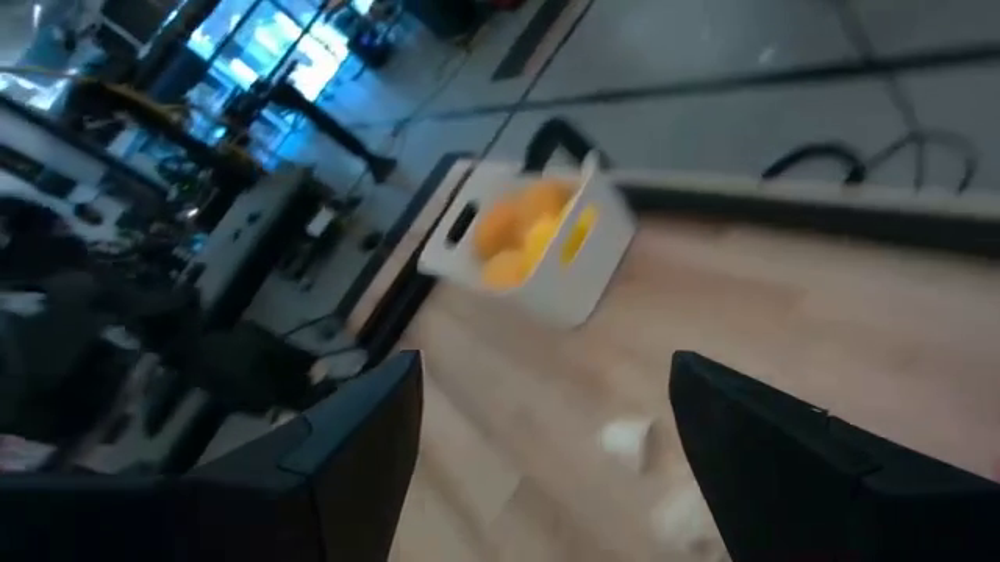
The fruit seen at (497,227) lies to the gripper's left.
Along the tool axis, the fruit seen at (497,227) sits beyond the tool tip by 41.4 centimeters.
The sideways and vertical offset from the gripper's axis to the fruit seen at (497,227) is 1.9 centimeters left and 7.3 centimeters down.
